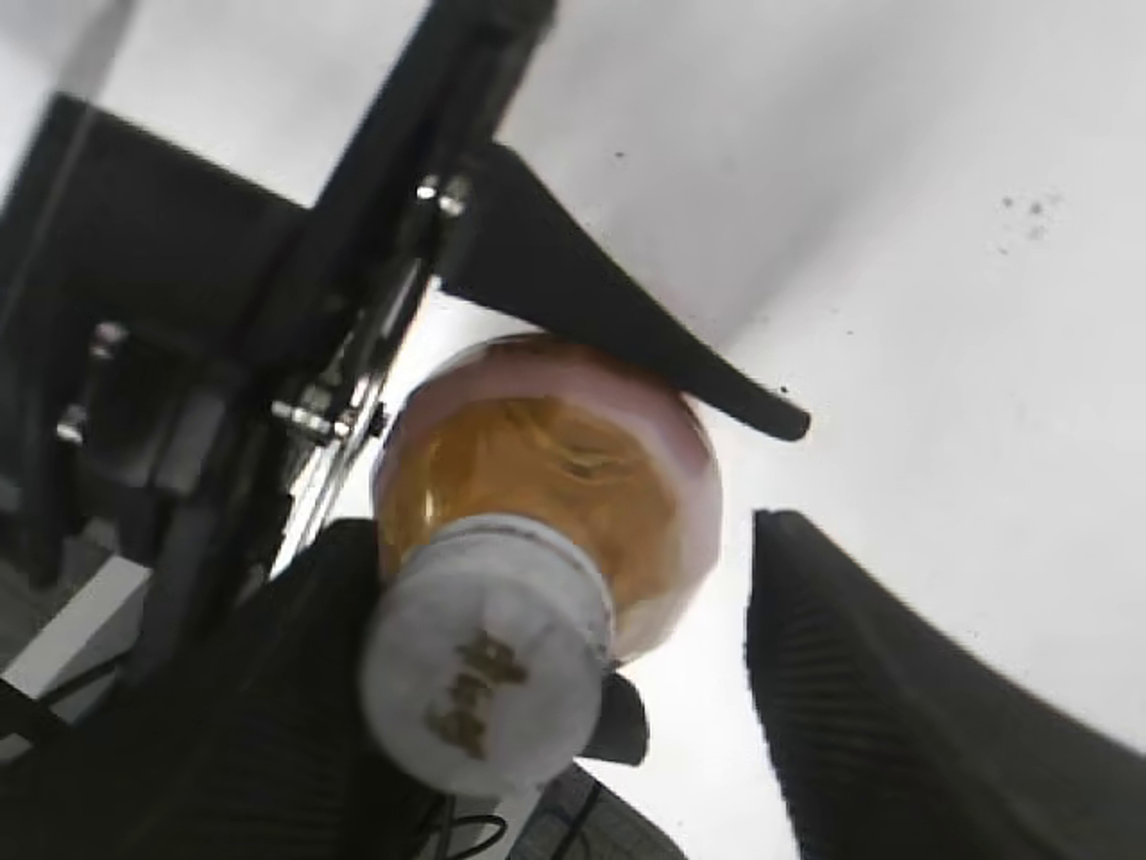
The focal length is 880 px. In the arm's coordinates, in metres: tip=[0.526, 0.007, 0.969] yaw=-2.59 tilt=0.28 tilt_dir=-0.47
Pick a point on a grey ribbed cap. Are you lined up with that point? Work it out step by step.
Grey ribbed cap: at (480, 654)
Where the gripper would land: (568, 581)
Offset right in the picture ≈ -0.007 m
Offset up in the picture ≈ 0.002 m
Picture right, in the arm's axes = (cos(yaw), sin(yaw)) = (cos(-2.59), sin(-2.59)) = (-0.852, -0.524)
Picture up, in the arm's axes = (-sin(yaw), cos(yaw)) = (0.524, -0.852)
Move = offset right · picture right + offset up · picture up = -0.007 · (-0.852, -0.524) + 0.002 · (0.524, -0.852) = (0.007, 0.002) m
Target = tip + move = (0.526, 0.007) + (0.007, 0.002) = (0.533, 0.009) m
Length of the move = √(0.007² + 0.002²) = 0.007 m
Lined up (within 0.02 m)? 0.007 < 0.02, so yes
